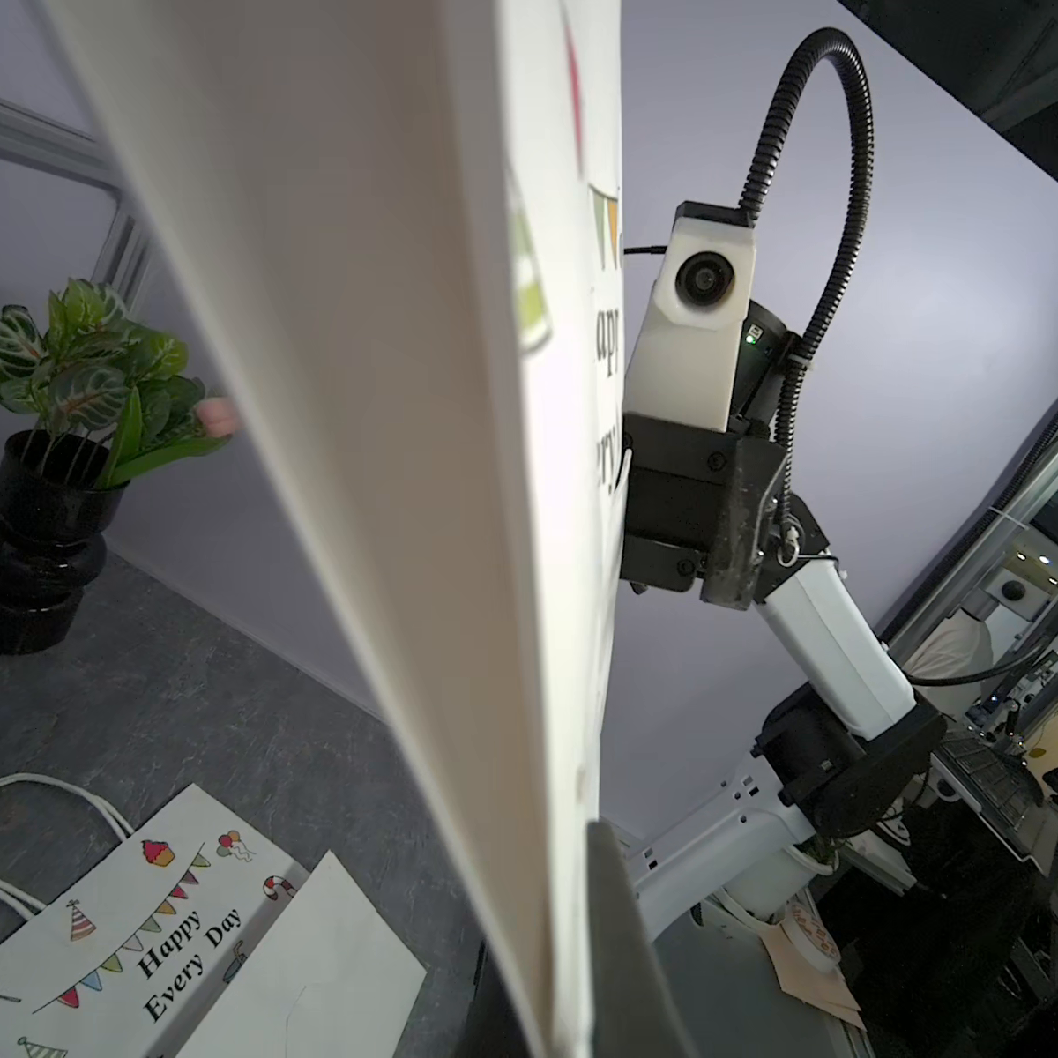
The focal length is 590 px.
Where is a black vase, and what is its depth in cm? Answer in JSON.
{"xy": [30, 541], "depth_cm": 52.2}
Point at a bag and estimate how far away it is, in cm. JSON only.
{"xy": [107, 979], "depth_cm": 40.5}
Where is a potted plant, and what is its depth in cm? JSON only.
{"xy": [124, 416], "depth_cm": 51.9}
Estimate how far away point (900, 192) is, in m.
0.650
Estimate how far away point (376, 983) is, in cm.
50.0
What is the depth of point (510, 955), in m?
0.062
